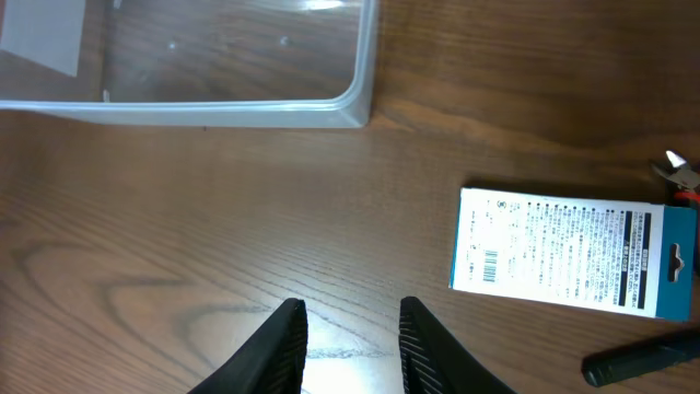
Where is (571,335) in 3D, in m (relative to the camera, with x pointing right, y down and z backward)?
(0.167, 0.104, -0.261)

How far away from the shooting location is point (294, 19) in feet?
1.076

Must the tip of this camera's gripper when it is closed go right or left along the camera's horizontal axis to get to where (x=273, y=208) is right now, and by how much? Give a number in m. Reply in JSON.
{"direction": "left", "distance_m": 0.065}

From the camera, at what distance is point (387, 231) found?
297 millimetres

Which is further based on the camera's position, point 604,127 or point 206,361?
point 206,361

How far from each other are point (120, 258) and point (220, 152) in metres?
0.150

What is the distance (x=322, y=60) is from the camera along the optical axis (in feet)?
1.048

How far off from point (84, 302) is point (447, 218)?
36.9 centimetres

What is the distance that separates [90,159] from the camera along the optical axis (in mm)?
370

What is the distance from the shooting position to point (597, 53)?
27.0 cm

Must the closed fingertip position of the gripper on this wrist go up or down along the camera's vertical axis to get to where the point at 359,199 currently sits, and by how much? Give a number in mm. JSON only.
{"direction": "up", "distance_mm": 31}

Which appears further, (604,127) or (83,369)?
(83,369)

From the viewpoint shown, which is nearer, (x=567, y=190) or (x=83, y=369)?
(x=567, y=190)

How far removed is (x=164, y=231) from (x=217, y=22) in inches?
8.30

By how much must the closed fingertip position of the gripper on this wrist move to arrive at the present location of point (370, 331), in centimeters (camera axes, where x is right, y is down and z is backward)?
(2.0, 7.8, -20.0)

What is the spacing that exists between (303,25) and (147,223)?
24.4 cm

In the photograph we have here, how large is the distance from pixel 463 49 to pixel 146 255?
349 mm

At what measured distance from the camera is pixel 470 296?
0.279 m

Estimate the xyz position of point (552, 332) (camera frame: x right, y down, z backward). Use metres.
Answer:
(0.155, 0.103, -0.264)

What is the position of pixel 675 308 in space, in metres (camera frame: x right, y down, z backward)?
(0.215, 0.074, -0.230)

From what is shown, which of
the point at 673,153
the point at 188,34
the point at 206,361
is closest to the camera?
the point at 673,153

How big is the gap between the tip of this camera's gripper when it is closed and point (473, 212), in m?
0.192

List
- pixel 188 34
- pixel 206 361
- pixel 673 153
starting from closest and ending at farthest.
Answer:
pixel 673 153 < pixel 206 361 < pixel 188 34

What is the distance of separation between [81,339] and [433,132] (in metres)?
0.400

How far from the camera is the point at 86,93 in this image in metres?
0.377

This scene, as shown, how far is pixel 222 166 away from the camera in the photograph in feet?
1.097

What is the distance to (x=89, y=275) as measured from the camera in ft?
1.183
